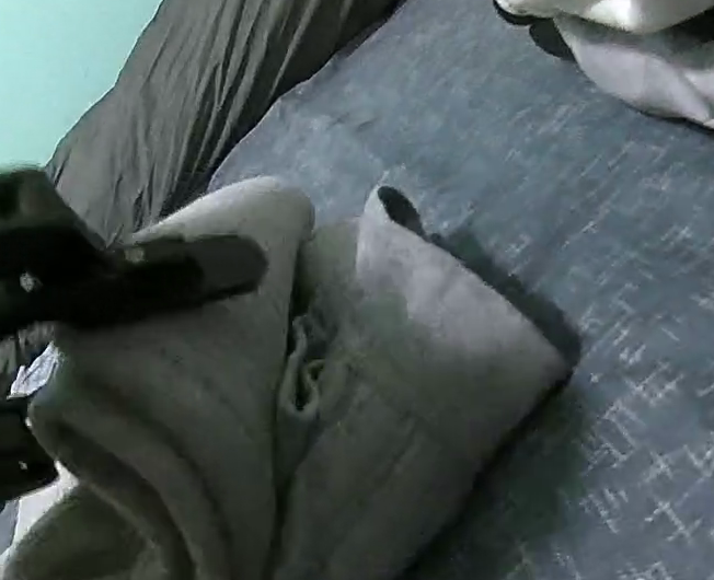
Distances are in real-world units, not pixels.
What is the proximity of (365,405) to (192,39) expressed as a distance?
705mm

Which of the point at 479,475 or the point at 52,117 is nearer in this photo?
the point at 479,475

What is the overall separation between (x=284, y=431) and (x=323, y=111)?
518mm

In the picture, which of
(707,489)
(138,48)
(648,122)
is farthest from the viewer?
(138,48)

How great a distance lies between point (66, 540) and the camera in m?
0.156

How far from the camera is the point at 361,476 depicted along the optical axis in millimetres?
177

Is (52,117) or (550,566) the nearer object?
(550,566)

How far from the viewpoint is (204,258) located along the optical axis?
165 mm

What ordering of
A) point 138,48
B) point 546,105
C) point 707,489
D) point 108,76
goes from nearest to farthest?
point 707,489 < point 546,105 < point 138,48 < point 108,76

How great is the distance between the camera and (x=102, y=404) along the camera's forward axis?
0.148m

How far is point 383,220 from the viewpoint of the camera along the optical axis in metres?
0.214

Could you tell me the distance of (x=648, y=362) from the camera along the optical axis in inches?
6.71

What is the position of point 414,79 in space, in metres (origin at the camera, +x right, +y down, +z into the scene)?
(0.043, -0.168, 0.516)

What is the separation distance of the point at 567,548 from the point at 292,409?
7.9cm

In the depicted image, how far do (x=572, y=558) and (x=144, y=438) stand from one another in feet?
0.345

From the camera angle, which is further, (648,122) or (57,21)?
(57,21)

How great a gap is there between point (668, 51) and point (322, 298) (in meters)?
0.132

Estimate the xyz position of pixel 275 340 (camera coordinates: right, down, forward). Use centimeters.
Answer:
(-2.2, 1.3, 18.1)

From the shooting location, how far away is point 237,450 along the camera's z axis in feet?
0.516

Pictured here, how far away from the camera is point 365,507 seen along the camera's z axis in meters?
0.176

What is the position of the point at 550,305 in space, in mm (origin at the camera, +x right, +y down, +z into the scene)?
(63, 4, 219)

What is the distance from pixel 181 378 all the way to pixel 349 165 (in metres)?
0.347

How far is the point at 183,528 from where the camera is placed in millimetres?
147
